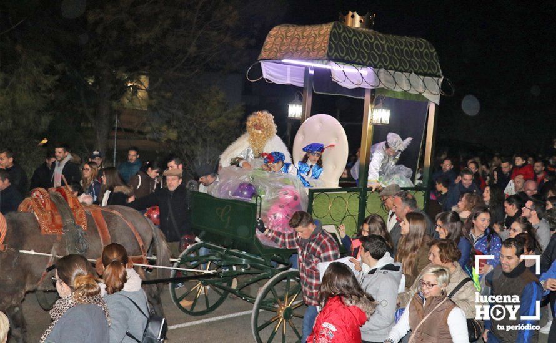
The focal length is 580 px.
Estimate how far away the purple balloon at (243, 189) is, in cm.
671.5
